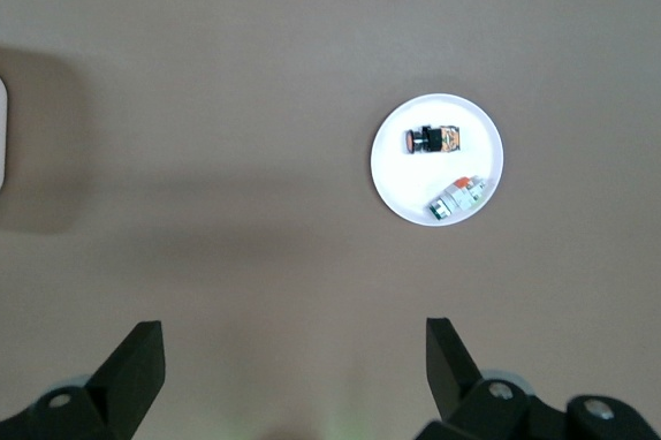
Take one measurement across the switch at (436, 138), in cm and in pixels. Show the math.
True size ~ 7.0 cm
Endpoints: (407, 140), (458, 137)
Apparent size = sqrt((458 - 407)**2 + (140 - 137)**2) = 51 px
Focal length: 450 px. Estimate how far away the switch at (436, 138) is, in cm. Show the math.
Depth = focal length * true size / apparent size = 450 * 7.0 / 51 = 61.8 cm
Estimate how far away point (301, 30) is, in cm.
60.9
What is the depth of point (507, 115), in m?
0.630
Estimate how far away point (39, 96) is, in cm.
61.4
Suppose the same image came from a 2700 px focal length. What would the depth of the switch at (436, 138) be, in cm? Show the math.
Depth = focal length * true size / apparent size = 2700 * 7.0 / 51 = 370.6 cm
